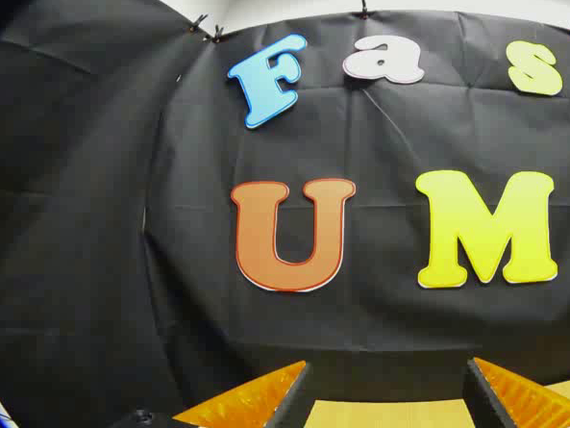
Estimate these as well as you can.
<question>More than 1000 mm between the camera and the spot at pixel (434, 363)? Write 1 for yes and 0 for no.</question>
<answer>0</answer>
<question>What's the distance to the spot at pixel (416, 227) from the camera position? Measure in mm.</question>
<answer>634 mm.</answer>
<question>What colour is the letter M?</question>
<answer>Yellow</answer>
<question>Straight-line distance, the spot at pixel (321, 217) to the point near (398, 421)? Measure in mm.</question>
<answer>563 mm.</answer>
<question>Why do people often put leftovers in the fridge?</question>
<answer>The cold slows the growth of bacteria, so the food stays safe to eat for longer.</answer>
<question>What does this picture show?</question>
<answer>Colourful cut-out letters are fixed to a wrinkled black sheet, with the orange tips of a gripper at the bottom edge.</answer>
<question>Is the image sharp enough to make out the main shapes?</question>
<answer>Yes, the main shapes are clear enough to make out, though the image is slightly soft.</answer>
